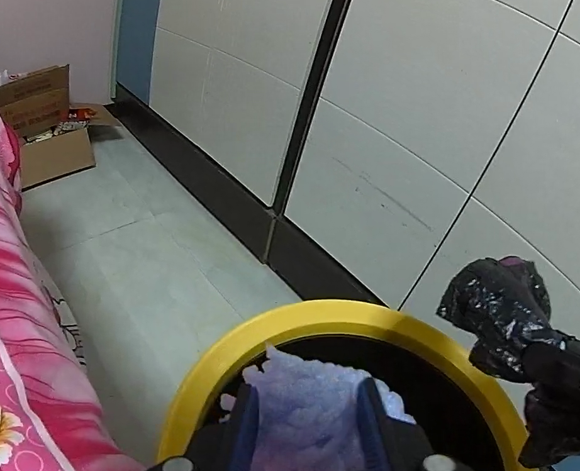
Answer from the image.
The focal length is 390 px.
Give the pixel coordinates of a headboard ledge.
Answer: I don't see a headboard ledge.
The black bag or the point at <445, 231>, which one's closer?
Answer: The black bag, it seems.
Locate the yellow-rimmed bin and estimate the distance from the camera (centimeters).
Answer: <204, 392>, 21.4 centimeters
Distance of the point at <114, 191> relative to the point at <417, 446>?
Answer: My estimate is 131.6 centimeters.
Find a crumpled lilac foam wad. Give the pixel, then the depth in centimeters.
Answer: <307, 449>, 11.4 centimeters
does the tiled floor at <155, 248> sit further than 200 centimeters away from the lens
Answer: no
